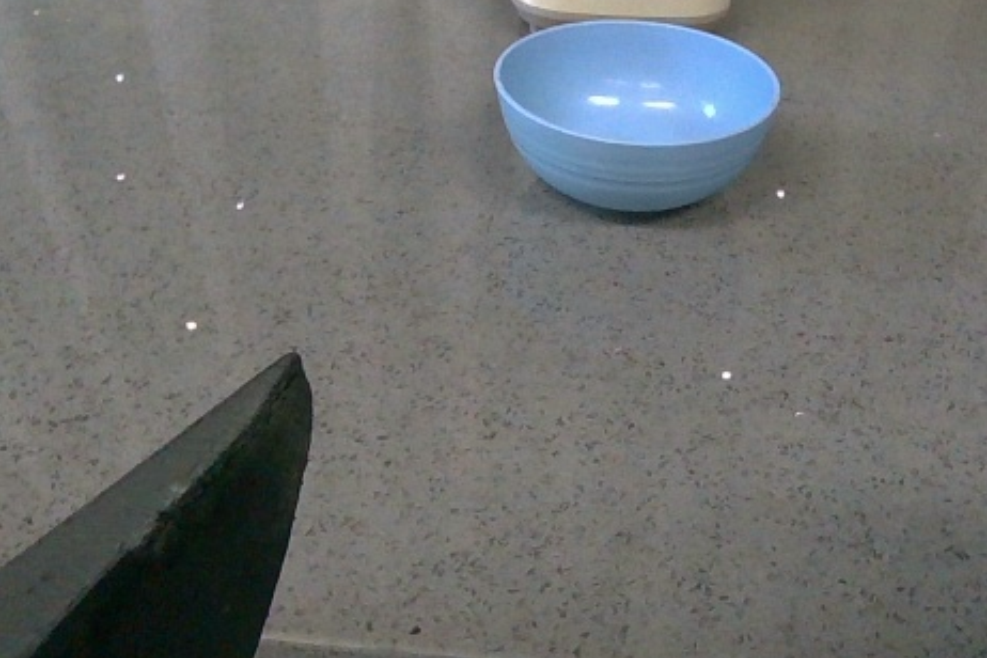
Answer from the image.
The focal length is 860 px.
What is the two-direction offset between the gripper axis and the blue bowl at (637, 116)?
Right: 25 mm; down: 125 mm
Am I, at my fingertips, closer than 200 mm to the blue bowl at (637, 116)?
No
